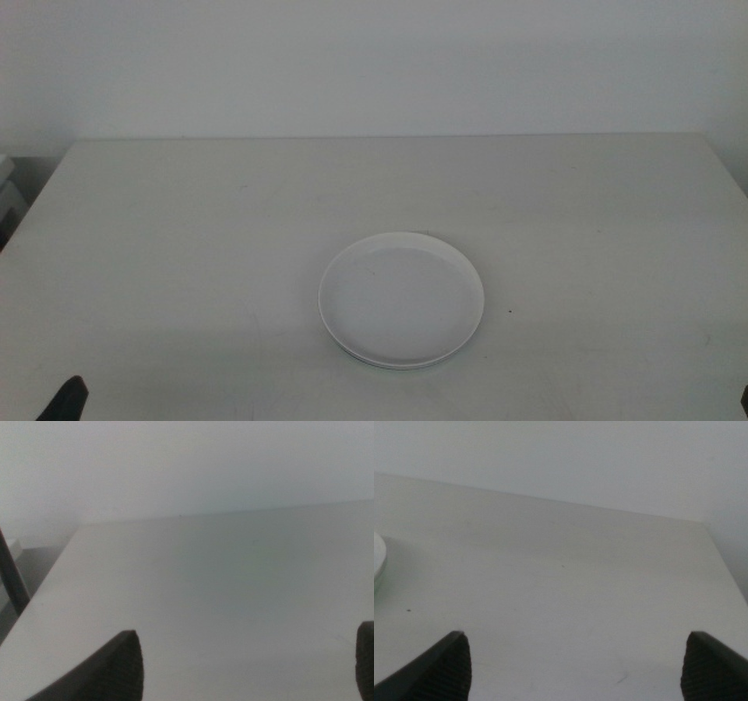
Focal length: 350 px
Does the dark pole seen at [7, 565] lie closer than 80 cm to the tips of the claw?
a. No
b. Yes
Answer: b
